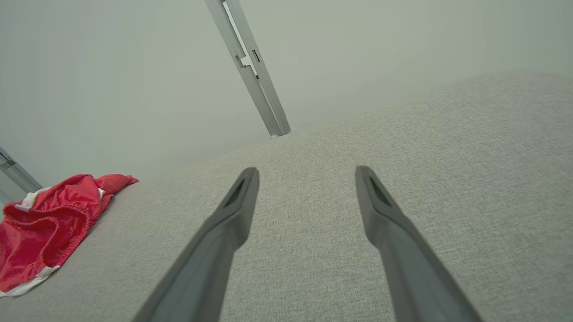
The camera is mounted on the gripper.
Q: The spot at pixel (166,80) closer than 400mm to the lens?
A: no
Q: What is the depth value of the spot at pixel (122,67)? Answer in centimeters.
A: 72cm
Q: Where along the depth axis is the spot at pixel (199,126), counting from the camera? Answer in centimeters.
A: 81cm
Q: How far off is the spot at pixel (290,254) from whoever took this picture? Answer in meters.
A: 0.23m
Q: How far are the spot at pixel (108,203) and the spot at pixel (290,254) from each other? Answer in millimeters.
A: 443mm
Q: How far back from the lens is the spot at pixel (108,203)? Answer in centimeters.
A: 50cm
